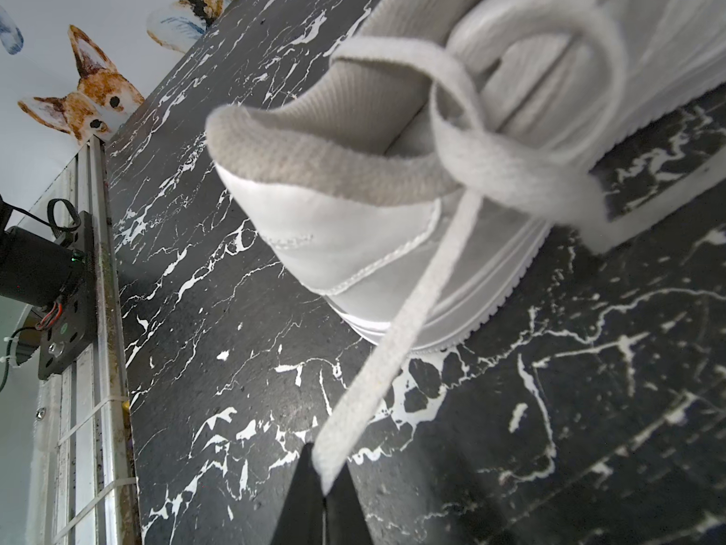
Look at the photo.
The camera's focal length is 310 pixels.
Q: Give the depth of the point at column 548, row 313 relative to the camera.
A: around 13.6 cm
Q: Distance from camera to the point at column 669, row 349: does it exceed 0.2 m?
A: no
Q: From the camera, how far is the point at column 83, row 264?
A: around 29.9 cm
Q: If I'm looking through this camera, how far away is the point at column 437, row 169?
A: around 7.3 cm
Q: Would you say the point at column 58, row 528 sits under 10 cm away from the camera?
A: no
